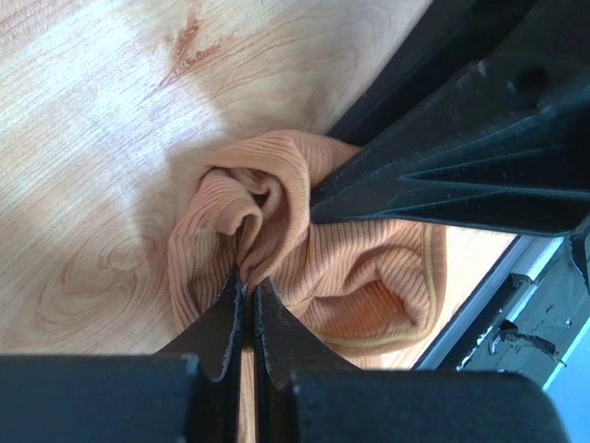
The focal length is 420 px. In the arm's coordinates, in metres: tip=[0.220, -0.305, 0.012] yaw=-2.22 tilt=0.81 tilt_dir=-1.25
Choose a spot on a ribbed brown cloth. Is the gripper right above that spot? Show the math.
Ribbed brown cloth: pixel (337, 272)
Where the gripper would land: (238, 275)
Error right in the picture ~ 0.028 m
Error up in the picture ~ 0.003 m
Picture right, in the arm's axes = (cos(yaw), sin(yaw)) = (cos(-2.22), sin(-2.22)) = (-0.605, -0.797)
Picture up, in the arm's axes = (-sin(yaw), cos(yaw)) = (0.797, -0.605)
Move = error right * picture right + error up * picture up = 0.028 * (-0.605, -0.797) + 0.003 * (0.797, -0.605) = (-0.015, -0.024) m
New position = tip + move = (0.220, -0.305) + (-0.015, -0.024) = (0.205, -0.329) m
Distance to move = sqrt((-0.015)**2 + (-0.024)**2) = 0.028 m
Lined up (within 0.02 m)? 0.028 >= 0.02, so no
